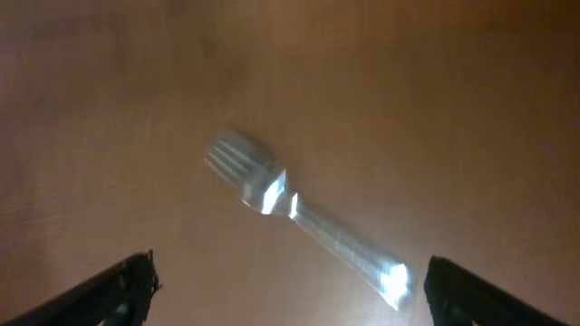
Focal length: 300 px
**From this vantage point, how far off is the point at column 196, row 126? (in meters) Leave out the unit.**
0.209

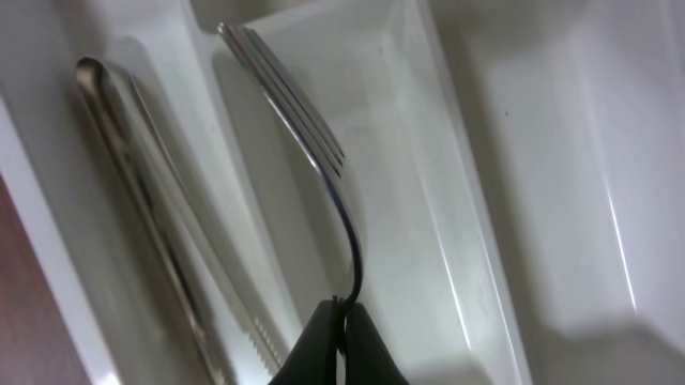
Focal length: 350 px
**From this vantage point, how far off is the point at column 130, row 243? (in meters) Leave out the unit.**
0.206

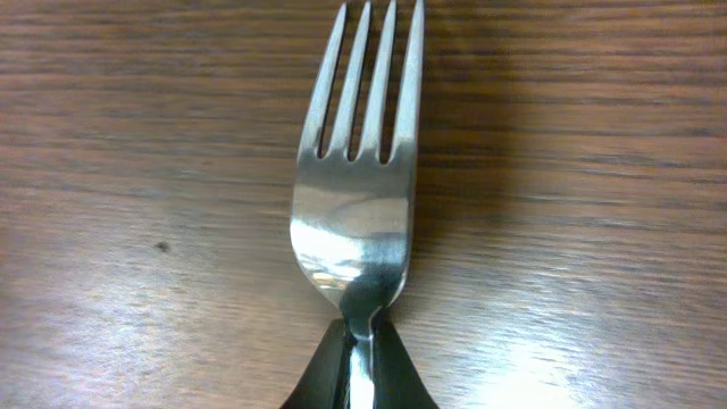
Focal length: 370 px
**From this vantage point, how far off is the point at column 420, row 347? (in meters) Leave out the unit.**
0.099

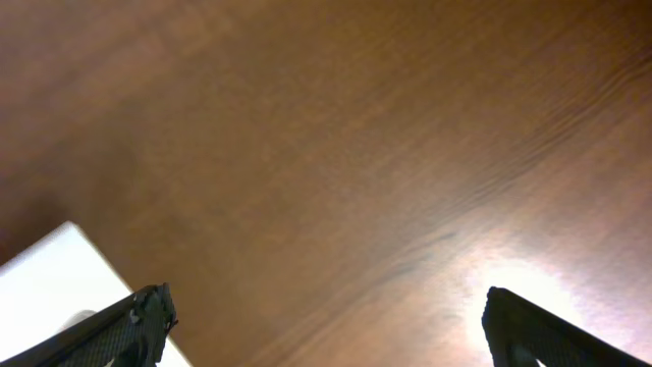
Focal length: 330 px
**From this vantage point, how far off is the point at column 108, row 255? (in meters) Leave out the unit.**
0.272

